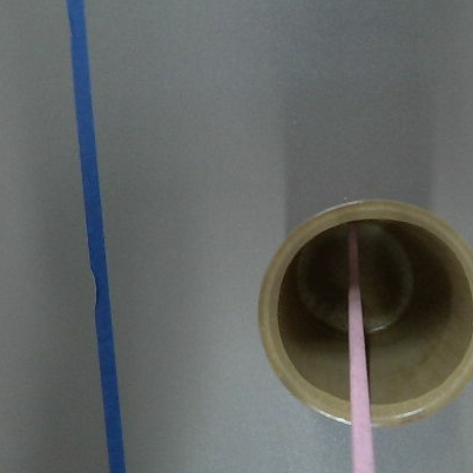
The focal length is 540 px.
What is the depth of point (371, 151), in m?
0.310
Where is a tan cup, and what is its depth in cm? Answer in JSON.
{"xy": [425, 291], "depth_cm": 27.1}
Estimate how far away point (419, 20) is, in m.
0.303
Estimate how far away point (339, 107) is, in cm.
30.9
